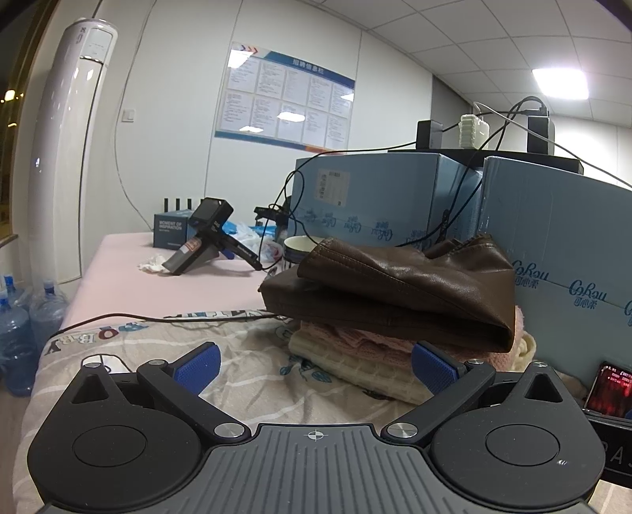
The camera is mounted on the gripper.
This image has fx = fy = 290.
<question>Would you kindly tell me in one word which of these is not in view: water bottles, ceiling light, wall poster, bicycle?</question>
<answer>Bicycle</answer>
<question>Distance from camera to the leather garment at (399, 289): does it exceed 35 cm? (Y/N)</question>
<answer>N</answer>
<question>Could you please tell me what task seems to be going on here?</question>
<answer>The gripper seems to be set up to handle or fold the pile of clothes and fabric on the table.</answer>
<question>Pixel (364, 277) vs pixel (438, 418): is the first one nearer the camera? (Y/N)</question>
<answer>N</answer>
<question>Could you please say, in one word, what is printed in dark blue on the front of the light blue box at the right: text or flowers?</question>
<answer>Text</answer>
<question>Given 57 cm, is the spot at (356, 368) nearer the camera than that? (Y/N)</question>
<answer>Y</answer>
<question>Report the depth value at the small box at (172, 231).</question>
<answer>Roughly 72 cm</answer>
